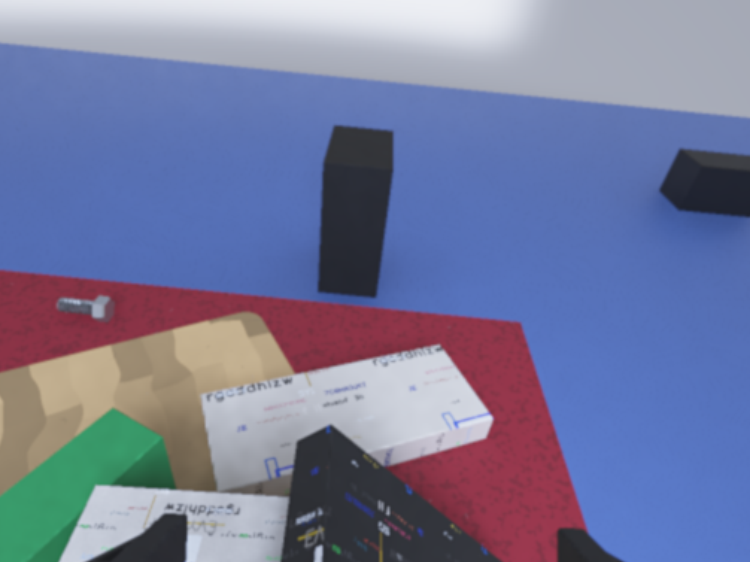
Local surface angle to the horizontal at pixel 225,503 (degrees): 0
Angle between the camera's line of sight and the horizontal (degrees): 35
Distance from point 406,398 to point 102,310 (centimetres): 25.5
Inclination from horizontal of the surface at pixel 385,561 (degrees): 47
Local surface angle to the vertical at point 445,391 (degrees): 90
